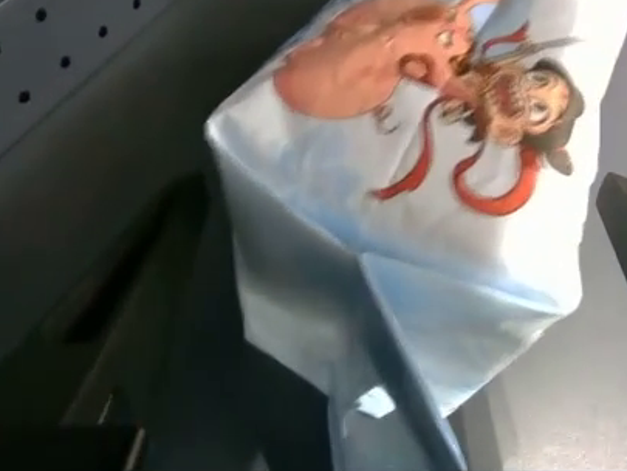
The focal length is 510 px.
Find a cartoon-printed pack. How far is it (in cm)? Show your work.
Location: (404, 140)
Edge pixels: (221, 105), (593, 179)
Apparent span = √((593 - 221)² + (179 - 105)²) = 379 px
Real span ≈ 7.3 cm
Distance from the camera = focal length × real span / apparent span = 510 × 7.3 / 379 = 9.8 cm
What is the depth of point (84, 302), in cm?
8.5
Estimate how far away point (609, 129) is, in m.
0.231
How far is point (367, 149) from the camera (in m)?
0.094
